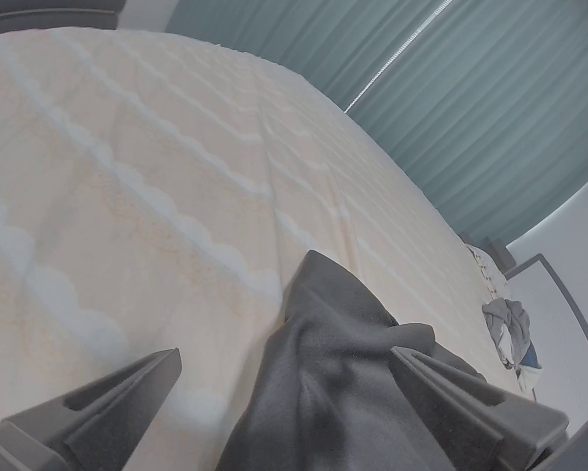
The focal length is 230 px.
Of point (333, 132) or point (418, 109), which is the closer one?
point (333, 132)

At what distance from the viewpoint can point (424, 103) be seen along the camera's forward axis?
1261 mm

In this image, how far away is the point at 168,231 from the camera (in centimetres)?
11.9

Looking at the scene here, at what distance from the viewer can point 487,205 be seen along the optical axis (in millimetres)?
1462

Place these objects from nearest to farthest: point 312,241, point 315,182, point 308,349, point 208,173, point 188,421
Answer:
point 188,421
point 308,349
point 208,173
point 312,241
point 315,182

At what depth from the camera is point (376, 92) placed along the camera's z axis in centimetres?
132.3

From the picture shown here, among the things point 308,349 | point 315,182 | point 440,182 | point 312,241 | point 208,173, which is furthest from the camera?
point 440,182

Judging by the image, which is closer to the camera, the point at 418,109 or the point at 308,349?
the point at 308,349

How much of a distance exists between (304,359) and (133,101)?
24.2 centimetres

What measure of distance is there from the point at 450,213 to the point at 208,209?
1952mm

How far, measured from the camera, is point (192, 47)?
34.1 cm

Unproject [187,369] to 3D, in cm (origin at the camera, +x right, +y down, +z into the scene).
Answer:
(-4.7, 5.9, 8.5)

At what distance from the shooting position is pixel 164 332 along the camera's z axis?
89 mm

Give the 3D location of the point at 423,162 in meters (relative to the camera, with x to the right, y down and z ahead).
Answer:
(0.923, -0.521, 1.465)

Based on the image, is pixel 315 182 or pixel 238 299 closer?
pixel 238 299

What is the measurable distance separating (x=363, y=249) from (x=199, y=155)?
203 millimetres

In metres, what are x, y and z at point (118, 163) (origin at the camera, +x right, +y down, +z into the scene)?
(-0.110, -0.046, 0.117)

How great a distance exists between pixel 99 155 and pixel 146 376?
0.132m

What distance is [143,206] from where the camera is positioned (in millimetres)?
117

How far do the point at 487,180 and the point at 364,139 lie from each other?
120.8 centimetres

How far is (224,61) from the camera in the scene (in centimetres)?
40.3

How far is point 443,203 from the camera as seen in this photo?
5.162 ft

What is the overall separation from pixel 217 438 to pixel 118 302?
0.245ft
